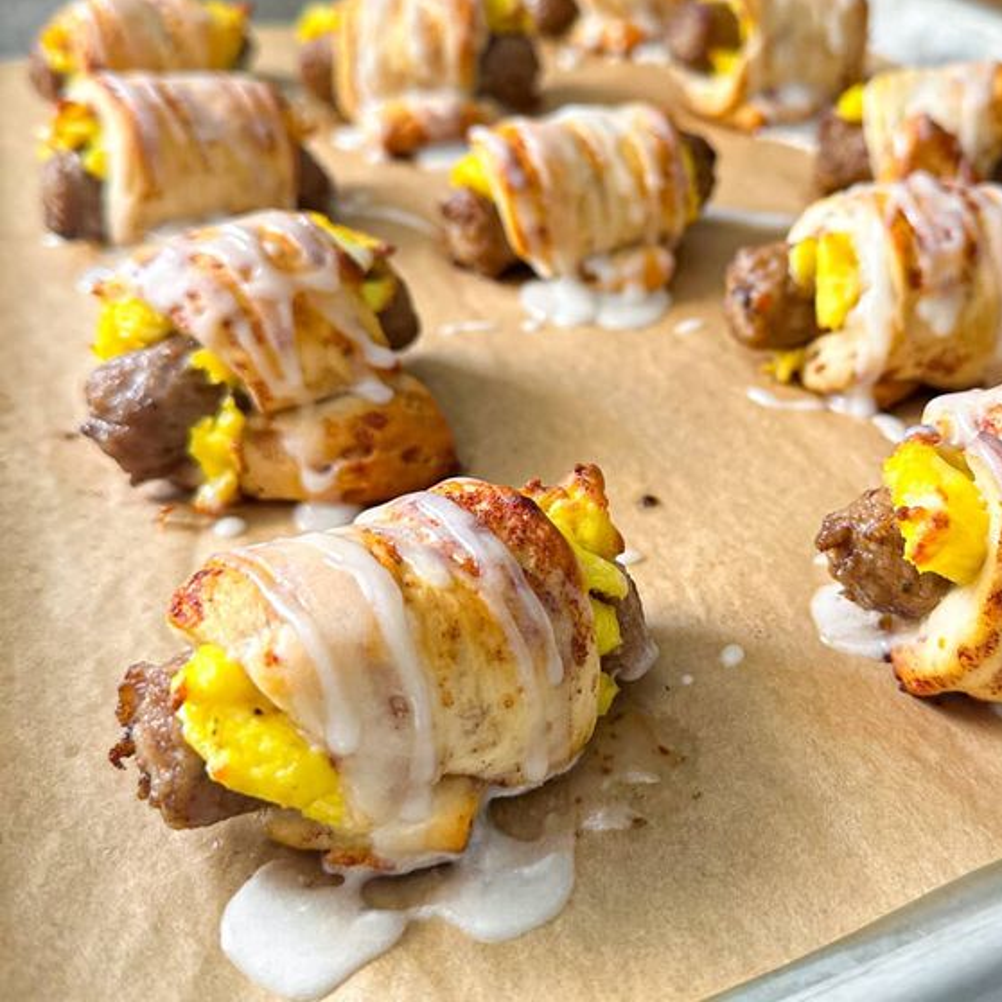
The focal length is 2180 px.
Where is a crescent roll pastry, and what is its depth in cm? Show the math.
Position in the image: (392, 670)
Opposite edges: (117, 762), (629, 579)
Size in the image = sqrt((629 - 117)**2 + (762 - 579)**2) = 544 px
Physical size ~ 8.3 cm
Depth = focal length * physical size / size in the image = 2180 * 8.3 / 544 = 33.3 cm
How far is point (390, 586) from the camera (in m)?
0.331
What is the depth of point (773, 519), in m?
0.419
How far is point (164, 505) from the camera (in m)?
0.424
